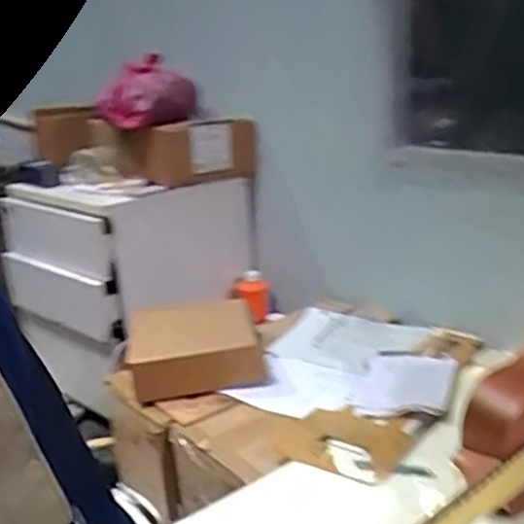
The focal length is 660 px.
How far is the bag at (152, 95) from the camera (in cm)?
146.4
